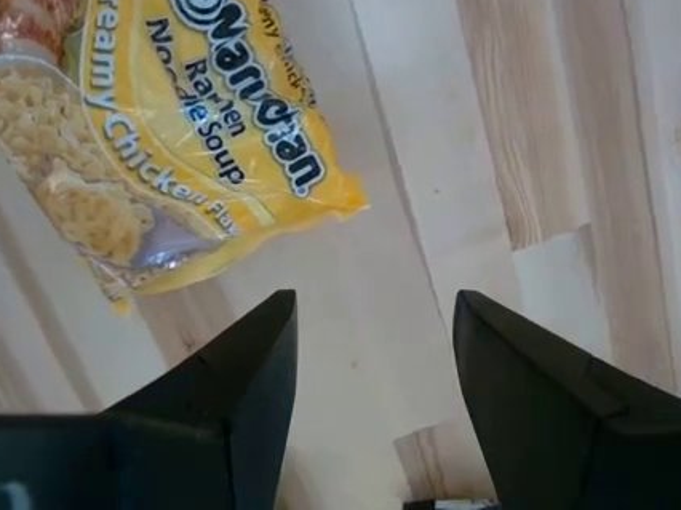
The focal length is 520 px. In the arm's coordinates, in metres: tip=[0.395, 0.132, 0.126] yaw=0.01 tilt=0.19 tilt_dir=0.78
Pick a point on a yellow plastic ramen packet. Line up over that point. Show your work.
Yellow plastic ramen packet: at (111, 47)
Spot straight below the gripper: (327, 216)
Offset right in the picture: about -0.070 m
Offset up in the picture: about 0.061 m
Picture right, in the arm's axes = (cos(yaw), sin(yaw)) = (cos(0.01), sin(0.01)) = (1.000, 0.010)
Picture up, in the arm's axes = (-sin(yaw), cos(yaw)) = (-0.010, 1.000)
Move = offset right * picture right + offset up * picture up = -0.070 * (1.000, 0.010) + 0.061 * (-0.010, 1.000) = (-0.071, 0.060) m
Goal = tip + move = (0.395, 0.132) + (-0.071, 0.060) = (0.324, 0.192) m
Length of the move = sqrt((-0.071)^2 + 0.060^2) = 0.093 m
Lined up already (within 0.02 m)? 0.093 >= 0.02, so no
